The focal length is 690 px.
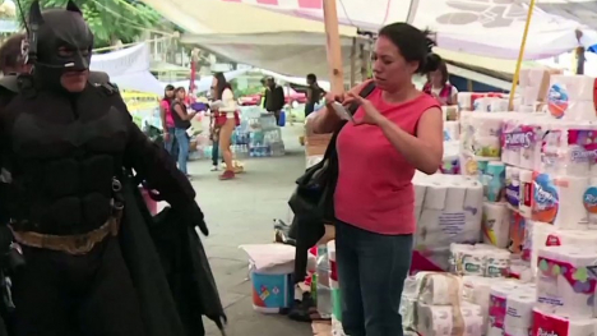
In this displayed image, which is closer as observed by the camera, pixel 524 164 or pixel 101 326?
pixel 101 326

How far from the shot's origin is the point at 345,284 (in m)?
2.91

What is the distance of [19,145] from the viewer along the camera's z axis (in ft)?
6.99

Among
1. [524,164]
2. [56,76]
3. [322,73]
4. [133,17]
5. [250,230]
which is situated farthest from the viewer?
[133,17]

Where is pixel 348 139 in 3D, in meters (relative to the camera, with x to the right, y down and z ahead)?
(0.20, -0.11, 2.76)

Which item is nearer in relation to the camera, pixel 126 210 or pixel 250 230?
pixel 126 210

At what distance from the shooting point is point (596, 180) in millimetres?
3200

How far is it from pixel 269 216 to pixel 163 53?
66.0ft

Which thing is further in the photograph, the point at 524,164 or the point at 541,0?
the point at 541,0

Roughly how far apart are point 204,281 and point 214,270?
3546 millimetres

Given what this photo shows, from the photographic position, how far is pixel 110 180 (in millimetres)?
2327

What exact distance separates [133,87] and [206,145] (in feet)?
7.07

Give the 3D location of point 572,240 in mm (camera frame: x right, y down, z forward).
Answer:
(1212, 322, 3044)

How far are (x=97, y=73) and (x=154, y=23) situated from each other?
17.9 metres

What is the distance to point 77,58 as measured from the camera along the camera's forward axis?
2198 mm

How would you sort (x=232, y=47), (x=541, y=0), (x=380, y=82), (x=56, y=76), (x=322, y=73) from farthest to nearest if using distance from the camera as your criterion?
(x=322, y=73), (x=232, y=47), (x=541, y=0), (x=380, y=82), (x=56, y=76)

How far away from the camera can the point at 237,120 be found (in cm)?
1367

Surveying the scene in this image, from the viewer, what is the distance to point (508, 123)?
148 inches

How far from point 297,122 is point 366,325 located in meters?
26.6

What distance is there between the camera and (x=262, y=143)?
1577 centimetres

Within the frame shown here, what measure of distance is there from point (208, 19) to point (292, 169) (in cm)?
450

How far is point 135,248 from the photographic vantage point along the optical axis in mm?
2402

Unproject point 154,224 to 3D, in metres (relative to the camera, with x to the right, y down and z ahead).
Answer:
(-0.54, 0.21, 2.59)
